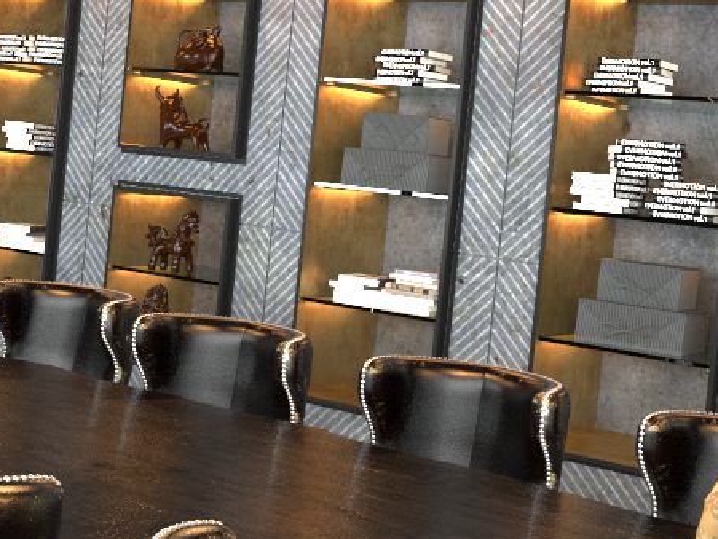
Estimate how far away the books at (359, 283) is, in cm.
607.8
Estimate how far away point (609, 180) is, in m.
5.363
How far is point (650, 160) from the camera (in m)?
5.323
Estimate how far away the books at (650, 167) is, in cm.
529.9
